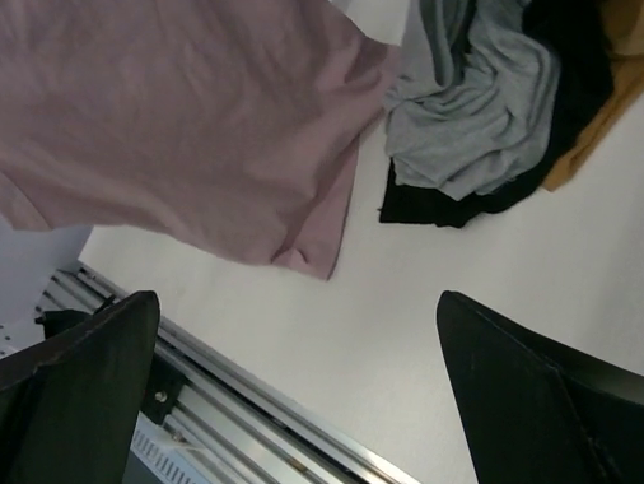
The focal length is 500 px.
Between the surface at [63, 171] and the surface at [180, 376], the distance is thirty-four centimetres.
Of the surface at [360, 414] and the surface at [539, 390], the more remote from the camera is the surface at [360, 414].
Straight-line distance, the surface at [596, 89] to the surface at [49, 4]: forty-six centimetres.
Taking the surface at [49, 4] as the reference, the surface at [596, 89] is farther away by eleven centimetres.
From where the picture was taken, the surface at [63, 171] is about thirty-nine centimetres away.
